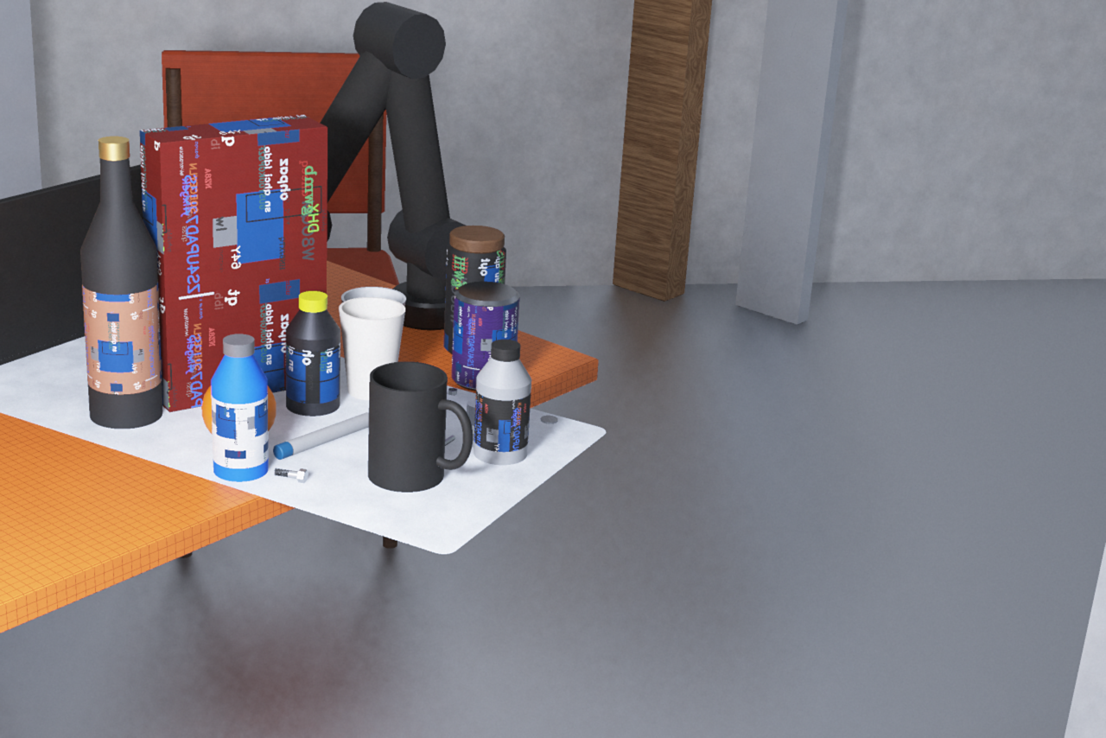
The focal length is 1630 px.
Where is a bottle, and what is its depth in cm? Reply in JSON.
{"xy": [502, 406], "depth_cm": 165.9}
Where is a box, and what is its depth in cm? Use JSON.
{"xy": [232, 240], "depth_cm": 172.5}
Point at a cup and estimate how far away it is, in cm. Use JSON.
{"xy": [369, 339], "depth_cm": 178.0}
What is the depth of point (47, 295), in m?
1.856
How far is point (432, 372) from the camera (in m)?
1.637
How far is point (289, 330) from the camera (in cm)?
174.6
